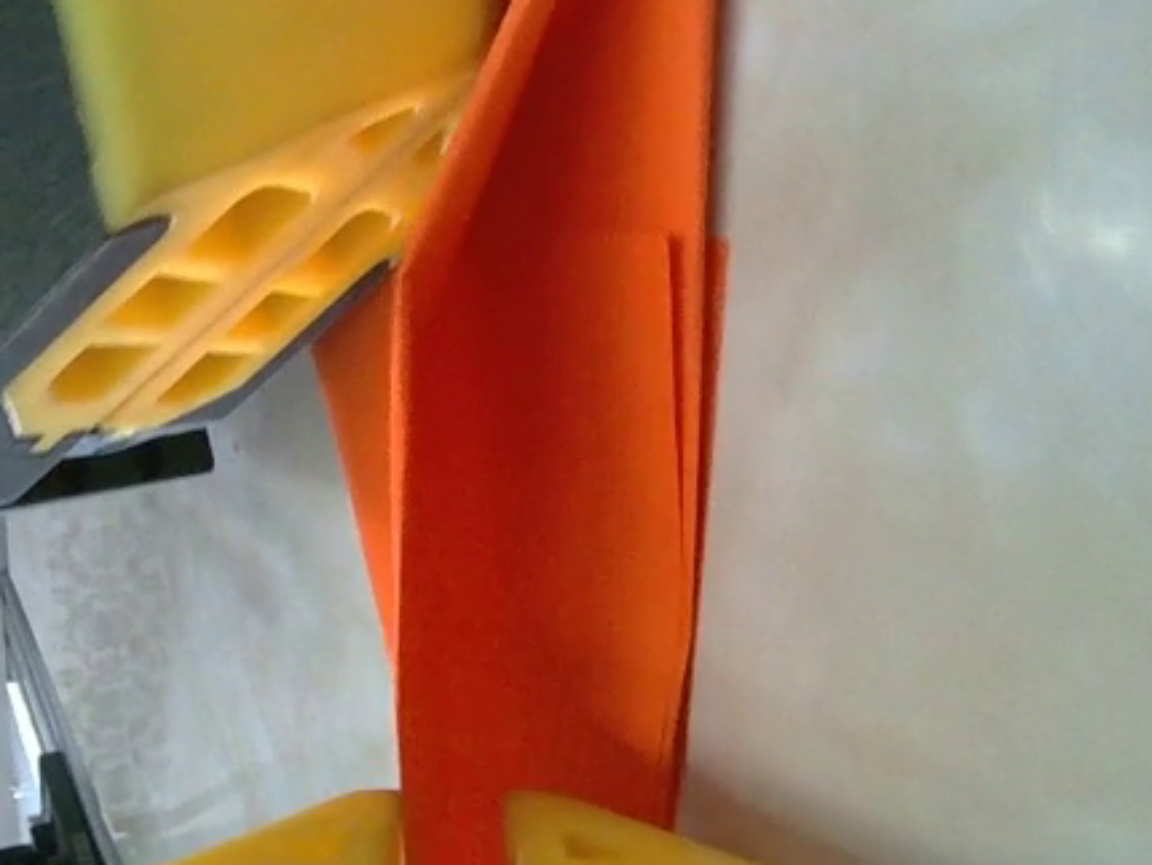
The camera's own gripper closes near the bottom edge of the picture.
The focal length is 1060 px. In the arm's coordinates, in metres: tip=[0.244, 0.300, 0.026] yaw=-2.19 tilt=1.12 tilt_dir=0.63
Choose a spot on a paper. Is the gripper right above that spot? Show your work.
Paper: pixel (539, 461)
Where the gripper would land: (455, 843)
Offset right in the image ≈ -0.003 m
Offset up in the image ≈ 0.033 m
Image right, in the arm's axes = (cos(yaw), sin(yaw)) = (cos(-2.19), sin(-2.19)) = (-0.580, -0.814)
Image up, in the arm's axes = (-sin(yaw), cos(yaw)) = (0.814, -0.580)
Move = offset right * image right + offset up * image up = -0.003 * (-0.580, -0.814) + 0.033 * (0.814, -0.580) = (0.029, -0.017) m
Target = tip + move = (0.244, 0.300) + (0.029, -0.017) = (0.273, 0.283) m
Distance to move = sqrt(0.029^2 + (-0.017)^2) = 0.034 m
Lined up (within 0.02 m)? 0.034 >= 0.02, so no
